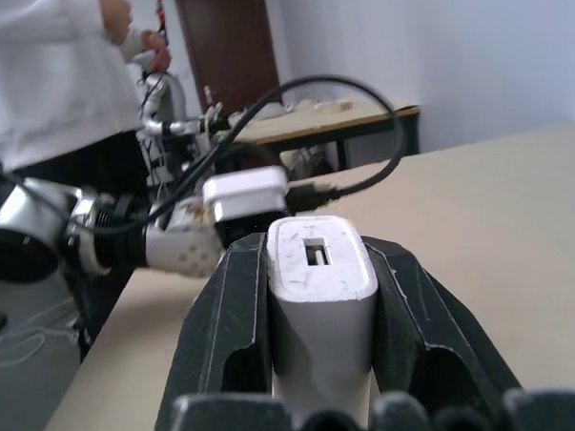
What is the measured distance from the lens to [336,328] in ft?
0.237

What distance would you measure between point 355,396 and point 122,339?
1.101ft

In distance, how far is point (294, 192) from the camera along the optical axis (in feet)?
0.786

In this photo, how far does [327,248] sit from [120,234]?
0.858 ft

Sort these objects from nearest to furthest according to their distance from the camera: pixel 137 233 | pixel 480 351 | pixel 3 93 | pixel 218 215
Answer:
pixel 480 351 → pixel 218 215 → pixel 137 233 → pixel 3 93

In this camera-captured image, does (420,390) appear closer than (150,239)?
Yes

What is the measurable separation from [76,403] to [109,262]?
4.31 inches

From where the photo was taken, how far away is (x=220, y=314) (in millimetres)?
62

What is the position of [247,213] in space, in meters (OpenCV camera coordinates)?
(-0.021, -0.001, 0.199)

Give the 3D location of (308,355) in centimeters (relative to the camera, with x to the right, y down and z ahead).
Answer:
(0.4, 2.8, 7.6)

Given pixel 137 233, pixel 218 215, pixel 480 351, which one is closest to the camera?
pixel 480 351

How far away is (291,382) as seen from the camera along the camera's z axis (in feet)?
0.262

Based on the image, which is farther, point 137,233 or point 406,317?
point 137,233

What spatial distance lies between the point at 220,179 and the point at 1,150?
0.935m

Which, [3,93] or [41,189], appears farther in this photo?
[3,93]

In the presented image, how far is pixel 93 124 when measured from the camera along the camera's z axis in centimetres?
95.5

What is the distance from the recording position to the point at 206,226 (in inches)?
12.14

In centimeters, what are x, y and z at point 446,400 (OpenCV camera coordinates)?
(2.6, 3.1, 6.2)

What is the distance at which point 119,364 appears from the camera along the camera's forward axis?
1.059ft

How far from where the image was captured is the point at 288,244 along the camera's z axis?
0.086m

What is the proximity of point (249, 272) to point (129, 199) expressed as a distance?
0.276 meters

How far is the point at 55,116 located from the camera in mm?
890
